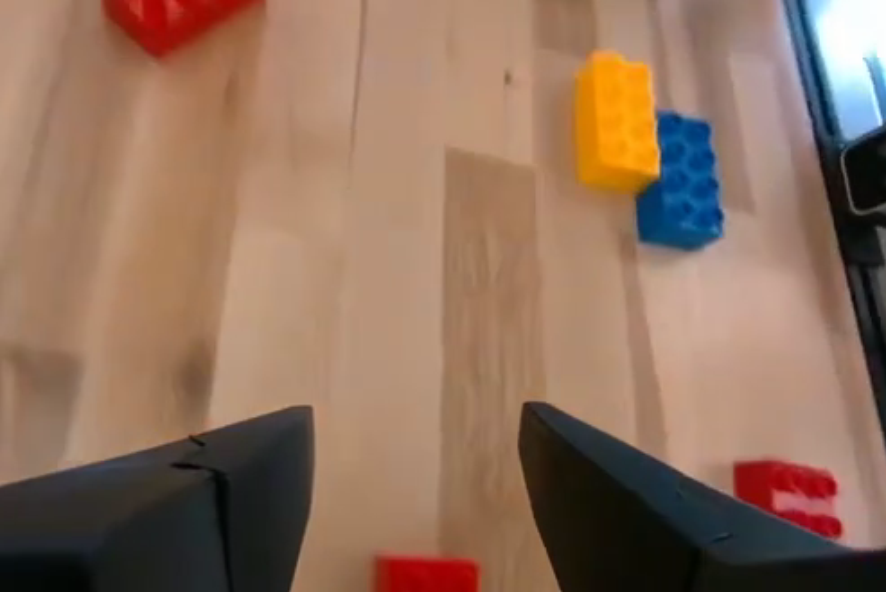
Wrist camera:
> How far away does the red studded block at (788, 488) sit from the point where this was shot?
Looks like 9.3 in.
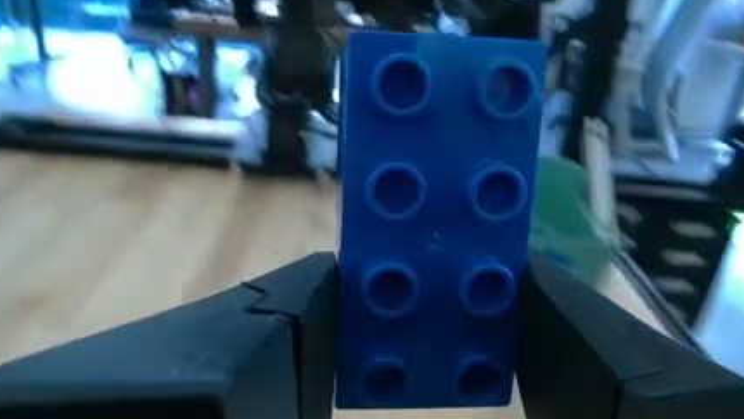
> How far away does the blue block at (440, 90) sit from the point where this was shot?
Looks like 3.6 in.
